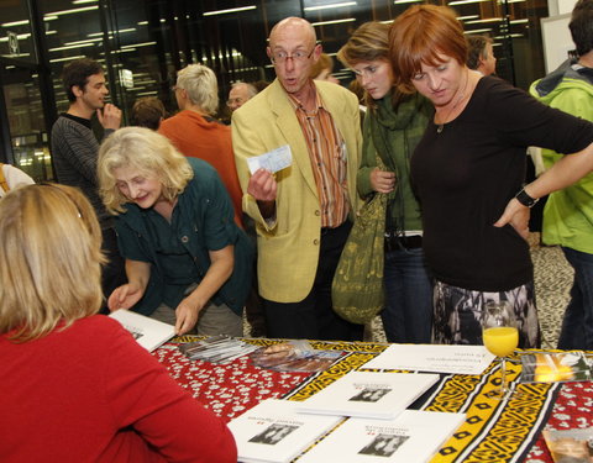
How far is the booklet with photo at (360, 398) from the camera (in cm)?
159.3
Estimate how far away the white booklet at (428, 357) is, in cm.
180.6
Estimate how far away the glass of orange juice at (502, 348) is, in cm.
156.3
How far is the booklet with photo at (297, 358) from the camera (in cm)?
197.1
